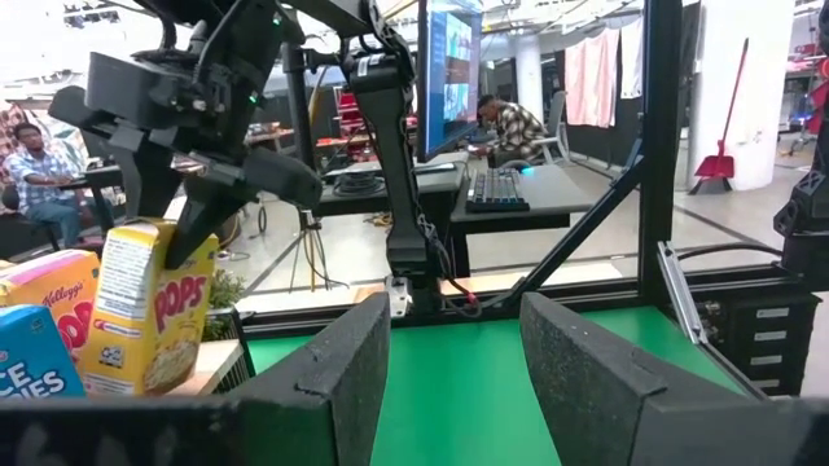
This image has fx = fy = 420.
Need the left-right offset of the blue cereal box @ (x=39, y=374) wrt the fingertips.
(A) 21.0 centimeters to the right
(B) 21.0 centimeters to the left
(B)
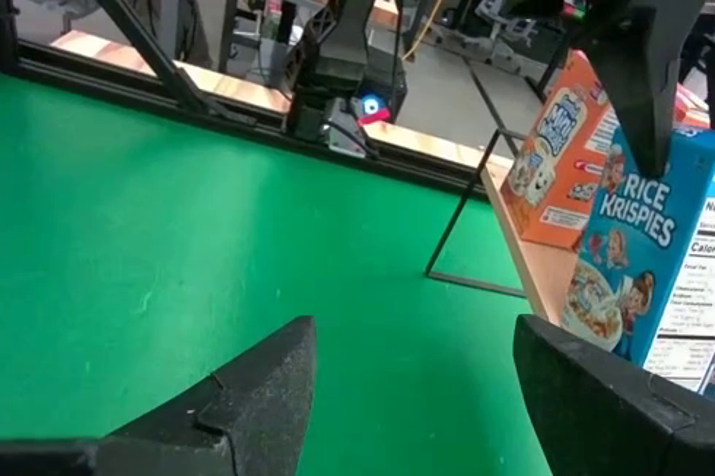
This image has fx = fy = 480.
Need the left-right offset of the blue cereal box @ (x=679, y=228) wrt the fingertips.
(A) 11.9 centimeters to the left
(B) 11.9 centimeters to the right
(B)
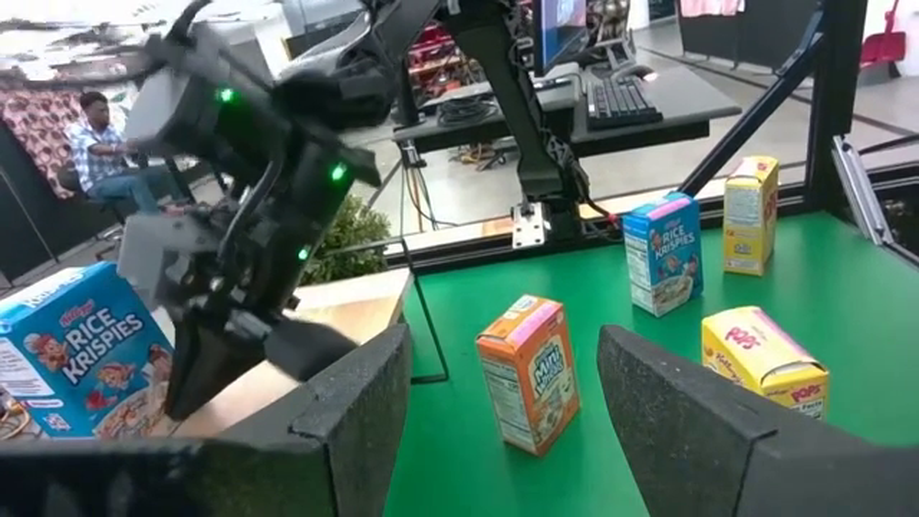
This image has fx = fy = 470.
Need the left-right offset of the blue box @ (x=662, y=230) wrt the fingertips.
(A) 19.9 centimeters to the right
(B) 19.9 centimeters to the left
(A)
